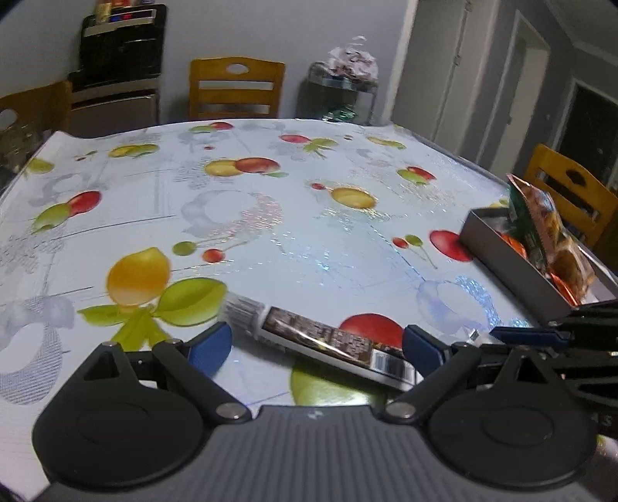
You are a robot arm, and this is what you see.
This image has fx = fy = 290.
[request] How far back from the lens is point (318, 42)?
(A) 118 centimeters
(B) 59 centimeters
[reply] (A)
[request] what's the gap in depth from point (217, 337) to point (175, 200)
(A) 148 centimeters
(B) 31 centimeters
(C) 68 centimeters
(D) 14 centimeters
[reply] (D)
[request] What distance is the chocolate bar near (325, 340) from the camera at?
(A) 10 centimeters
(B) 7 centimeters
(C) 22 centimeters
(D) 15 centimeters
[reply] (D)
